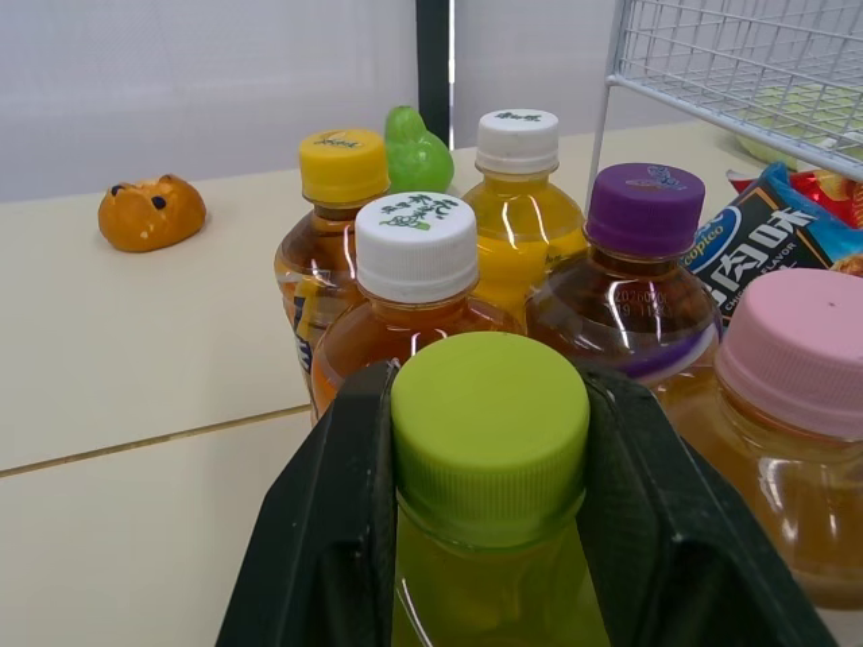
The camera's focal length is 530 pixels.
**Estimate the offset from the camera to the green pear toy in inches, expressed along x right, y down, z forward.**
(-0.6, -6.0, 18.9)

